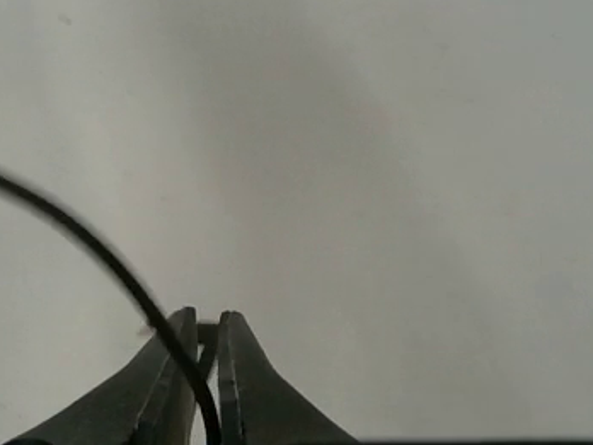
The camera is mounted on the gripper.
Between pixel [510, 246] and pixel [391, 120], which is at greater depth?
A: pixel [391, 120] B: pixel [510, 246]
A
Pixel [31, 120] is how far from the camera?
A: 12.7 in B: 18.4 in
B
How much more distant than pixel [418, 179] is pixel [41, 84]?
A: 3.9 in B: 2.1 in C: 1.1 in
A
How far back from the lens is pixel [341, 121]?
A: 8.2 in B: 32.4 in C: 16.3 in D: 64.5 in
C
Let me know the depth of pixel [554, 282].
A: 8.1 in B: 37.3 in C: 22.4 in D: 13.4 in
D
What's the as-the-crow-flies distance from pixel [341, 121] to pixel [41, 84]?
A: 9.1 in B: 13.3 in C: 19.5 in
A
